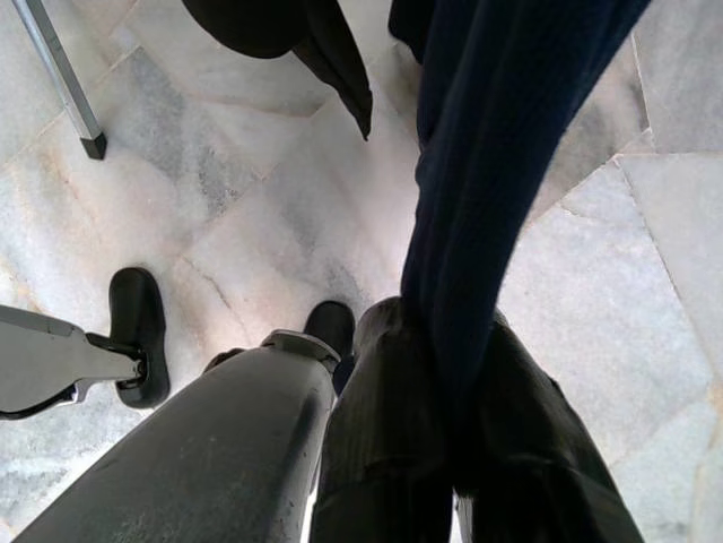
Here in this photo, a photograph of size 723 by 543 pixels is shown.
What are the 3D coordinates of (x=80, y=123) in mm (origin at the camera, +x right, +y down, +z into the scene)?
(-378, -189, 615)

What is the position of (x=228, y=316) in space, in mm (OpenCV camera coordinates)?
(-191, 71, 656)

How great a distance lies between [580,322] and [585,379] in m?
0.082

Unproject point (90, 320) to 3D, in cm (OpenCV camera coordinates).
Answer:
(-39.1, 7.9, 66.0)

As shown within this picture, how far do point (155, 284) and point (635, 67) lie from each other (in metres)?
0.739

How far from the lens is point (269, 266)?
2.143 ft

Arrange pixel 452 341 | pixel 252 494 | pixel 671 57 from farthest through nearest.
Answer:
pixel 671 57, pixel 252 494, pixel 452 341

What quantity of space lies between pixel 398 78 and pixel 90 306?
0.543 meters

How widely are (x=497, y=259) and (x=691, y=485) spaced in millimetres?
796

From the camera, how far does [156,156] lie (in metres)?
0.656

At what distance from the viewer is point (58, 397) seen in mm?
445

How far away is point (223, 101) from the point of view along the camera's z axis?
653 mm

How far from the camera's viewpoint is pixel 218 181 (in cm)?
65.4

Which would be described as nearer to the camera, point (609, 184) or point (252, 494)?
point (252, 494)

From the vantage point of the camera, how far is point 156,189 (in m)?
0.657

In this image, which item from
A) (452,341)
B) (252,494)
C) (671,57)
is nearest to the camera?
(452,341)

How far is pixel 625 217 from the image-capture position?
2.112 ft

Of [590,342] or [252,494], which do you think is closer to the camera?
[252,494]

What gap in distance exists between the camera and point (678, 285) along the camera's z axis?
64.4 cm

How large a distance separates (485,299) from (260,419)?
0.107 metres

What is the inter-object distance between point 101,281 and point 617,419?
29.86 inches

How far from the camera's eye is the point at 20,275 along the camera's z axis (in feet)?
2.176
